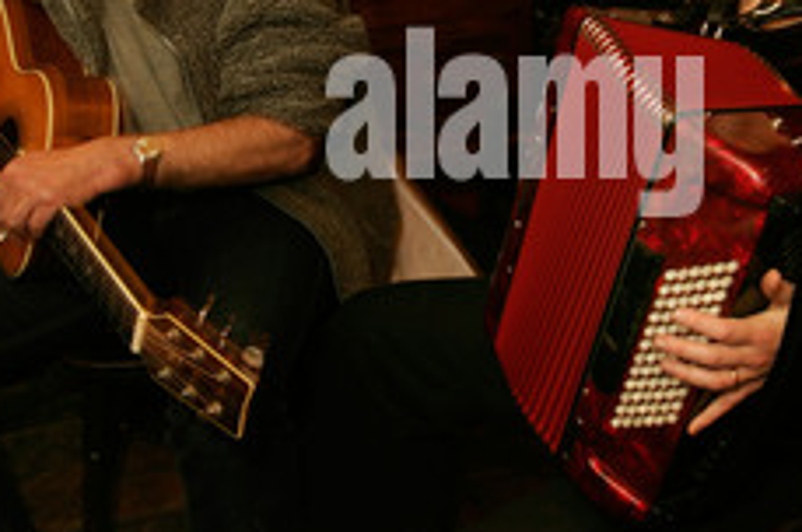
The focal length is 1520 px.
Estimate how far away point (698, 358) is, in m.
1.543
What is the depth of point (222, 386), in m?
1.803
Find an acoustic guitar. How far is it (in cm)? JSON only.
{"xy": [75, 232], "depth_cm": 192.5}
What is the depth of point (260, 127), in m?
2.084
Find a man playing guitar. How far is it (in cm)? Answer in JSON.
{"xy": [162, 169], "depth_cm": 201.8}
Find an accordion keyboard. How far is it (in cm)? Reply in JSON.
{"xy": [646, 358], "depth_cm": 157.2}
